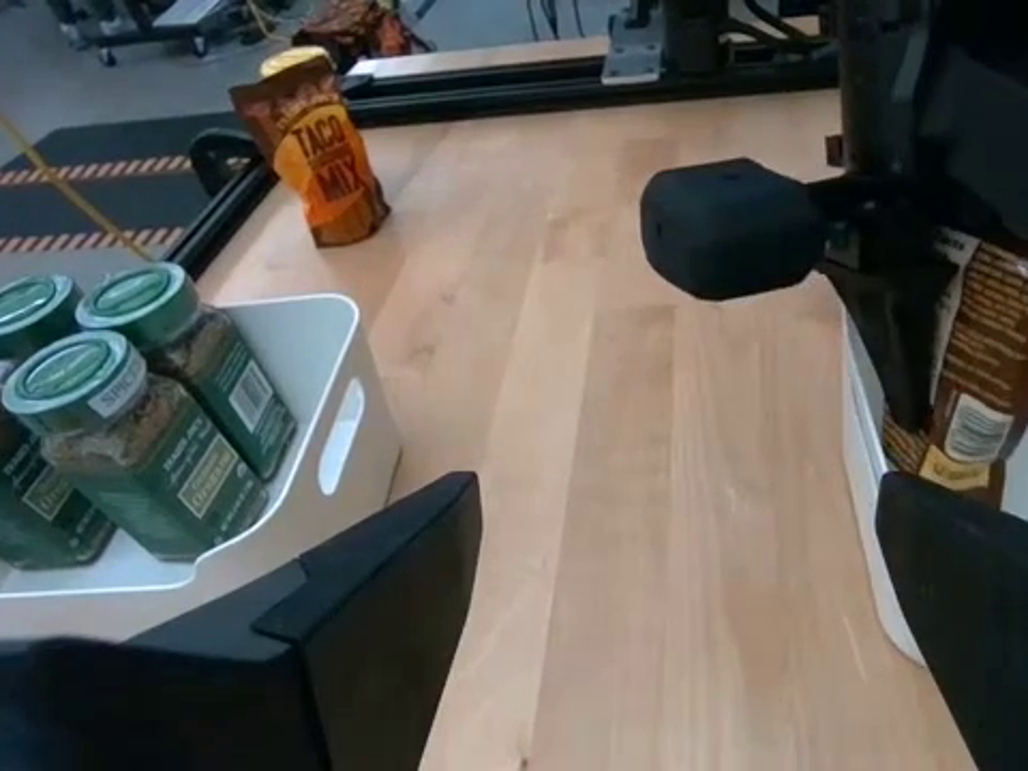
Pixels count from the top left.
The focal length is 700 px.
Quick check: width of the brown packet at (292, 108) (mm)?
59 mm
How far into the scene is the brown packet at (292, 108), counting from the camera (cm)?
44.9 cm
